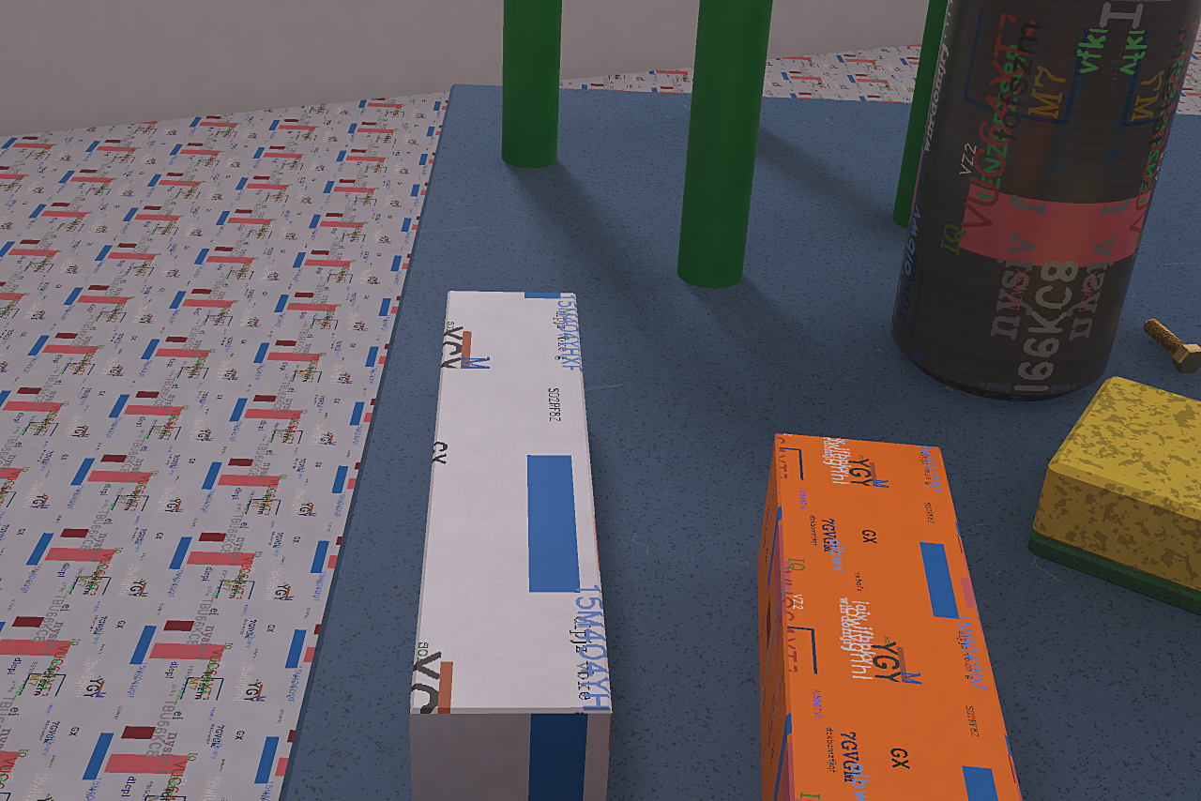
Report the depth value at the box at 510,566. (in metres) Round it. Answer in JSON.
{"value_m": 0.31}
what is distance of the bolt at 1175,347 to the camera
(in metres) Round it. Answer in JSON.
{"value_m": 0.48}
what's the real distance the box at 510,566 to the bolt at 1175,347
(in metres) Round it. Answer in JSON.
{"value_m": 0.29}
Who is nearer to the camera, pixel 1064,110 or pixel 1168,660? Answer in JSON.
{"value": "pixel 1168,660"}
I'm checking: pixel 500,355 further than 0.9 m from the camera? Answer in JSON.
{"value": false}
pixel 1061,514 further than 0.8 m from cam
Answer in JSON.
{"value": false}
I want to know how far pixel 314,429 is from the camera. (in metres) Round it. Answer in JSON.
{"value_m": 2.04}
Determine whether pixel 377,261 or pixel 128,130 is closer to the camera. Answer in JSON.
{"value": "pixel 377,261"}
